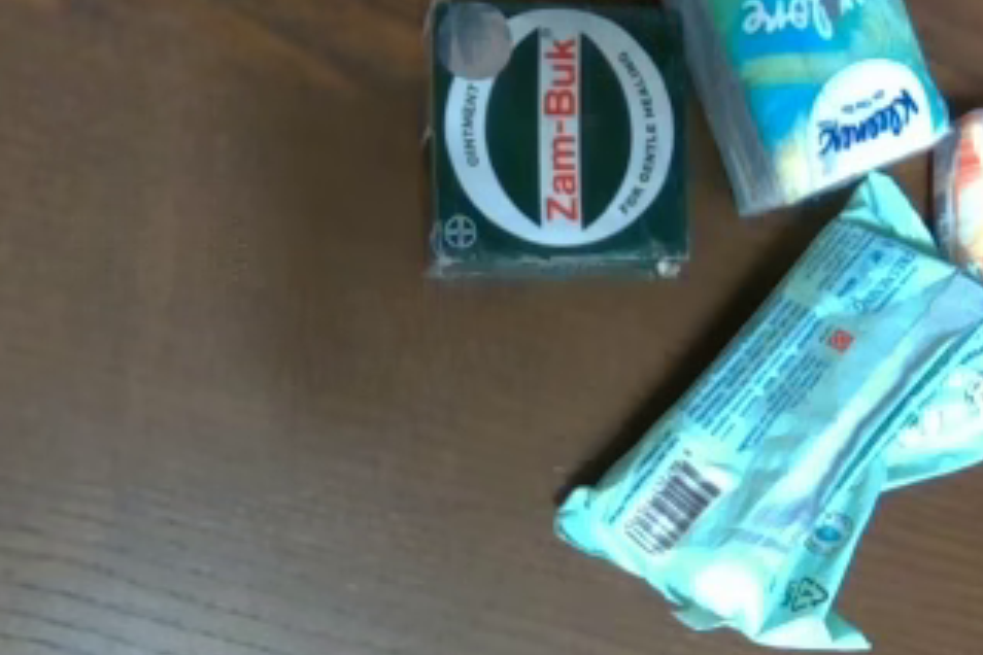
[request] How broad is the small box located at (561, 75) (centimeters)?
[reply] 6.1 cm
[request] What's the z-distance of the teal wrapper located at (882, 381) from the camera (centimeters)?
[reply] 24.1 cm
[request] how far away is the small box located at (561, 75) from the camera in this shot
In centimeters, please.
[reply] 23.8 cm
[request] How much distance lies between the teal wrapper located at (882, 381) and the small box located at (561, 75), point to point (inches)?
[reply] 4.2 in
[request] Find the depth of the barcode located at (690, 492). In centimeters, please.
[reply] 24.4 cm
